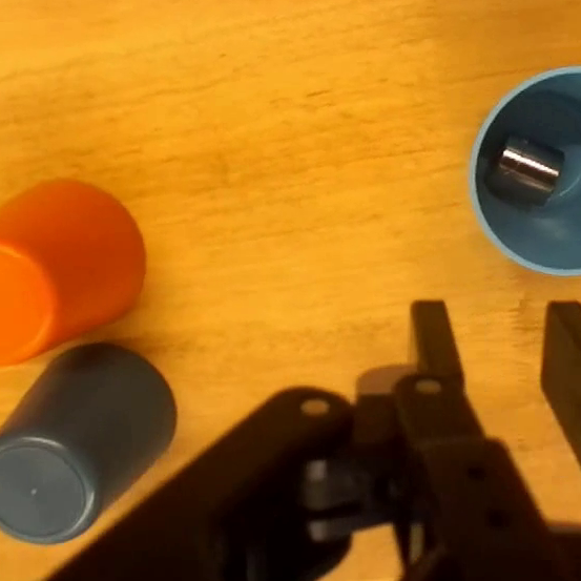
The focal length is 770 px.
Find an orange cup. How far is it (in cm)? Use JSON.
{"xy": [41, 270], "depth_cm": 30.8}
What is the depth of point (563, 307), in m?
0.169
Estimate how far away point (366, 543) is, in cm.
43.0
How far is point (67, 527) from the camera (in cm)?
32.3
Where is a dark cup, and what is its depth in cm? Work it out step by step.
Position in the image: (77, 439)
Opposite edges: (25, 396), (122, 494)
Size in the image = sqrt((122 - 25)^2 + (494 - 396)^2) = 138 px
Actual size ≈ 6.2 cm
Depth = focal length * actual size / size in the image = 770 * 6.2 / 138 = 34.6 cm
